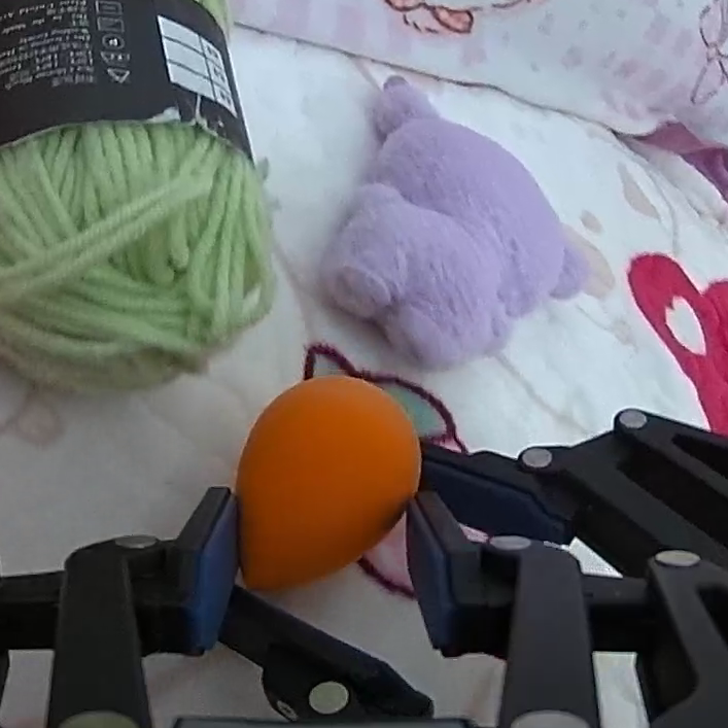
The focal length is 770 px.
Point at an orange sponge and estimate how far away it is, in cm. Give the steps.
Location: (333, 455)
Opposite edges: (321, 376), (335, 571)
Size in pixels = √((335 − 321)² + (571 − 376)²) = 196 px
Physical size ≈ 4.2 cm
Distance from the camera = focal length × physical size / size in pixels = 770 × 4.2 / 196 = 16.5 cm
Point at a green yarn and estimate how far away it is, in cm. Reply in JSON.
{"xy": [104, 254], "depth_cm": 12.2}
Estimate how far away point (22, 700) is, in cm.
13.3
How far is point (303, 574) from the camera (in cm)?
15.8
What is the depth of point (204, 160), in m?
0.14
